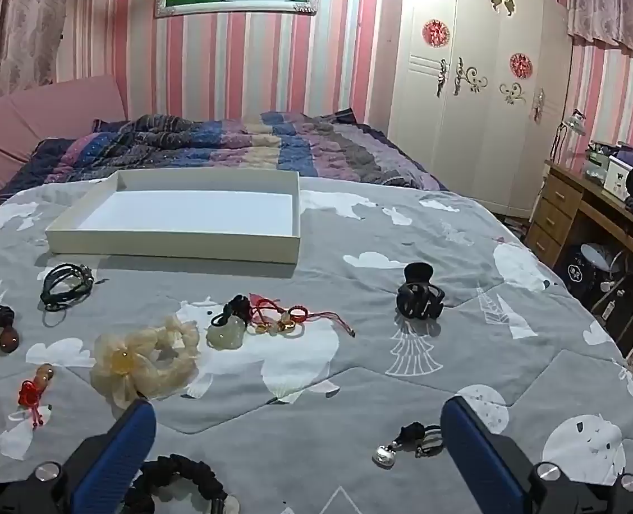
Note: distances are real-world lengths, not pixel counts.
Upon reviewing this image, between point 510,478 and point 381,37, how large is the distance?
3.062 meters

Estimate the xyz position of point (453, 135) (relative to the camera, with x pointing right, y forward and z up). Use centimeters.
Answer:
(105.1, 241.1, 95.3)

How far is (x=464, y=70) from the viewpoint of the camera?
84.35 inches

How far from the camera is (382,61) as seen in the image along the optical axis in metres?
2.445

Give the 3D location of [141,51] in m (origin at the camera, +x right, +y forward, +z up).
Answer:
(-1.480, 2.367, 1.869)

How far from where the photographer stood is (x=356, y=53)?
2596 millimetres

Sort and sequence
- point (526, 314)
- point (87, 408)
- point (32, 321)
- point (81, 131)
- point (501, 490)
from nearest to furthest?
point (501, 490)
point (87, 408)
point (32, 321)
point (526, 314)
point (81, 131)

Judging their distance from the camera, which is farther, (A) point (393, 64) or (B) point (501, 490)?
(A) point (393, 64)

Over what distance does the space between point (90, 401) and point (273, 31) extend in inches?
118.80

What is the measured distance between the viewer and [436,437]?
8.42 inches

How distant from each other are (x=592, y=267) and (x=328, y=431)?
2.231m

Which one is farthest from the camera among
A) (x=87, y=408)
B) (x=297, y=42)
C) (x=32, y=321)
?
(x=297, y=42)

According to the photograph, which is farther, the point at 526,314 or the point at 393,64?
the point at 393,64

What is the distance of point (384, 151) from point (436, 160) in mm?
856

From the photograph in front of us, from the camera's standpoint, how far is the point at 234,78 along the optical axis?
2.628 m

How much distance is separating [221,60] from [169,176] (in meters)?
2.563

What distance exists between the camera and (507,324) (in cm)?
33.9

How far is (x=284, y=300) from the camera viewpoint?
333 mm

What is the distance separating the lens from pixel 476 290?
0.389 m

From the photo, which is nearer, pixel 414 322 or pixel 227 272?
pixel 414 322

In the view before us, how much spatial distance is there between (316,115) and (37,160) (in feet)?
7.296

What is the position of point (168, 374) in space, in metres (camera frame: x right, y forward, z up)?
(-0.107, 0.223, -0.084)

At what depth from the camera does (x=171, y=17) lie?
2243mm
